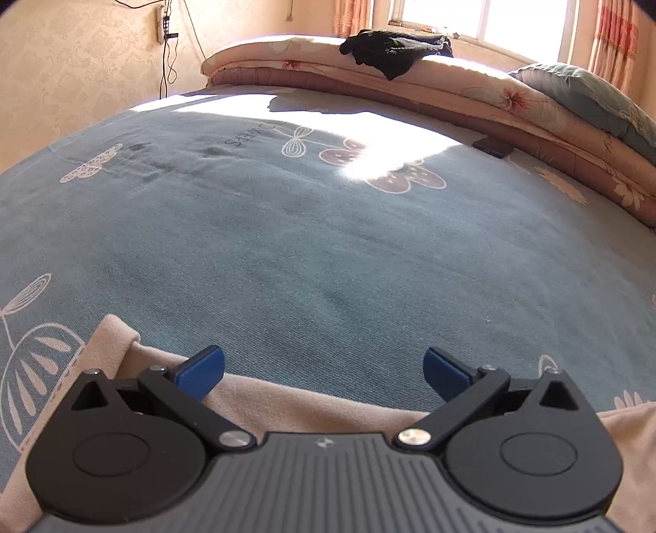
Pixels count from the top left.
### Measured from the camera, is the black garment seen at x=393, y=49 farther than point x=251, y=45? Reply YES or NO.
NO.

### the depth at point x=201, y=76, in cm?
About 130.7 centimeters.

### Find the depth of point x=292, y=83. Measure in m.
About 0.819 meters.

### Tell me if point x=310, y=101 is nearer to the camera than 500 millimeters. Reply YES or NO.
NO.

